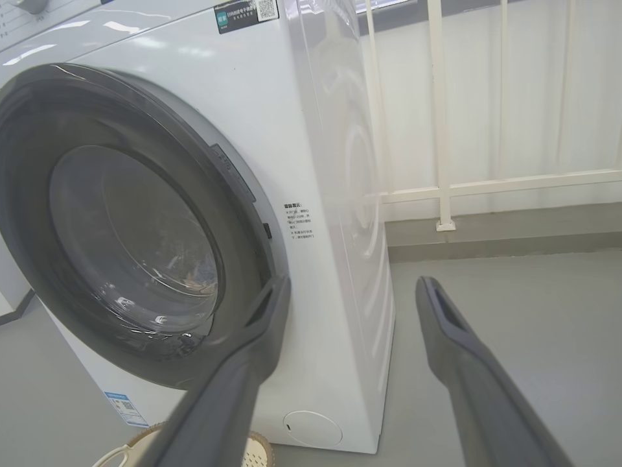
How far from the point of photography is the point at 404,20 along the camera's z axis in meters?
1.083

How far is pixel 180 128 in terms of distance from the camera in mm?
336

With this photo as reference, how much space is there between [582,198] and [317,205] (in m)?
1.314

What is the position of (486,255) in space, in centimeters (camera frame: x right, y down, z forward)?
(64.3, 7.8, 110.8)

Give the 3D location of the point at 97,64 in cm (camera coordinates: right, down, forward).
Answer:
(-24.1, -19.0, 39.0)

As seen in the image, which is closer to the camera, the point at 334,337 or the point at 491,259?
the point at 334,337

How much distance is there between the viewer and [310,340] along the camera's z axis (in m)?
0.460

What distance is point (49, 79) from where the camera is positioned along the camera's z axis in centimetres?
36.3

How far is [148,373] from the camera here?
21.61 inches

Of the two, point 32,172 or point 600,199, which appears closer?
point 32,172

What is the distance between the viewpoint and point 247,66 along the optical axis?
0.338 meters

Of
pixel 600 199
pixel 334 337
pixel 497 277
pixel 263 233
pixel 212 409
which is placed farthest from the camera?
pixel 600 199

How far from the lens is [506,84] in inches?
41.31

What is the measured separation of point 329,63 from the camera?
16.94 inches

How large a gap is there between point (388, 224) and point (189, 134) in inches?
44.96

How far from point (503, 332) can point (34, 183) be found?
97.8cm

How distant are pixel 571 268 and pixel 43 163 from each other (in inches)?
50.79
